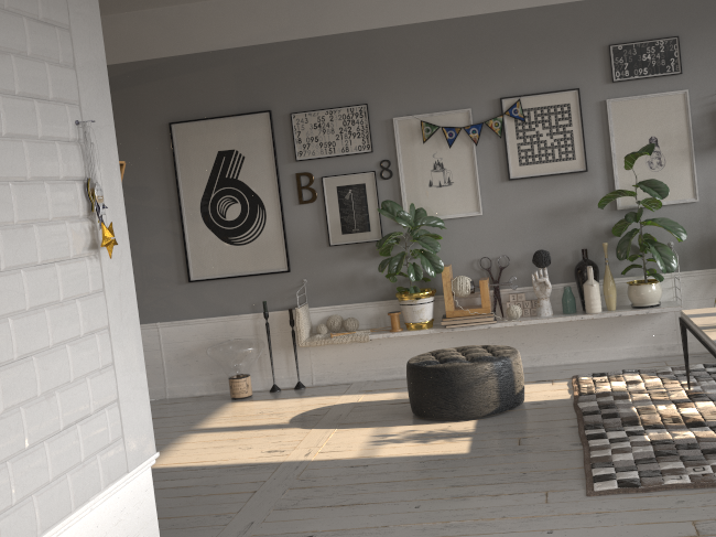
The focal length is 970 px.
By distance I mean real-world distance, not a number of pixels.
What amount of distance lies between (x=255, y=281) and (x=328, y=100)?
149 centimetres

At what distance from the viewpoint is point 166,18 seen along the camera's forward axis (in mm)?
7490

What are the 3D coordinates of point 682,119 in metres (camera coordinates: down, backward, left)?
(-1.06, -6.84, -2.32)

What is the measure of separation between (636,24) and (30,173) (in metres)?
5.20

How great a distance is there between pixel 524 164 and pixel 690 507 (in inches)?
142

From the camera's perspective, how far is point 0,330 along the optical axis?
2.59 metres

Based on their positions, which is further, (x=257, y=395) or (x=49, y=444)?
(x=257, y=395)

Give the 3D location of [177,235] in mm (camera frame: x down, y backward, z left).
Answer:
(-258, -7640, 1392)

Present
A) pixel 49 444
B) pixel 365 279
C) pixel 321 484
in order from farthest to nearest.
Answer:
pixel 365 279 → pixel 321 484 → pixel 49 444

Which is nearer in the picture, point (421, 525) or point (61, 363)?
point (61, 363)

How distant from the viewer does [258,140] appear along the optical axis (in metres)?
7.43

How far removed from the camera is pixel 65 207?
2993 mm

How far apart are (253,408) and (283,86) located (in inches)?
94.6

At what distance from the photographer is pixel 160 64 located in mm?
7535

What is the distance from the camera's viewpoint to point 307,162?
740cm

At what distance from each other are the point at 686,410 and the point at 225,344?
11.2ft

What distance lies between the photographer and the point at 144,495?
3.41 m

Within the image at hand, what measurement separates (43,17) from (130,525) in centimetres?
164

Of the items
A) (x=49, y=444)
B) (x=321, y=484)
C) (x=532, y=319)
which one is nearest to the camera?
(x=49, y=444)

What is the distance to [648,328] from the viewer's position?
704 centimetres

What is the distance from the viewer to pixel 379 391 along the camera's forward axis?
699 centimetres

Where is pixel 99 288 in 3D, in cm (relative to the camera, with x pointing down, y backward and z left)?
(6, -317, 82)

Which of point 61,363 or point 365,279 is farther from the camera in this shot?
point 365,279
